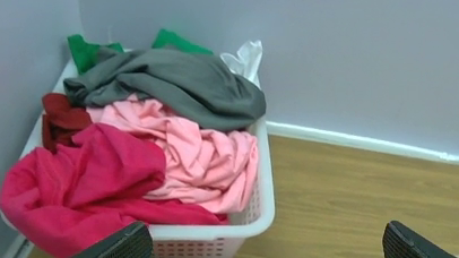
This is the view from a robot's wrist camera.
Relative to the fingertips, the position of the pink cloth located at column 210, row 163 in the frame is higher.
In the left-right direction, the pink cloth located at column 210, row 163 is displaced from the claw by 74 millimetres to the left.
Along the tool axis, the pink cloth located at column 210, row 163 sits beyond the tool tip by 248 millimetres.
